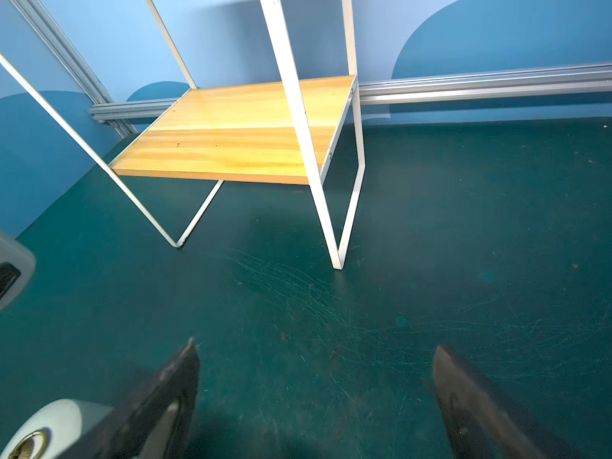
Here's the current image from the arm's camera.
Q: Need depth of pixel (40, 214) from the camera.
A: 24.8 in
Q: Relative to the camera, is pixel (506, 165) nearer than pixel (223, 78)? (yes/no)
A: yes
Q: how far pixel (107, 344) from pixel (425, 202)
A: 20.2 in
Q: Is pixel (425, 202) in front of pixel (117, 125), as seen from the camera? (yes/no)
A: yes
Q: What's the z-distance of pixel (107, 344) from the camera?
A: 14.9 in
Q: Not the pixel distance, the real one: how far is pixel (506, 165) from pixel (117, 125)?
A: 38.4 in
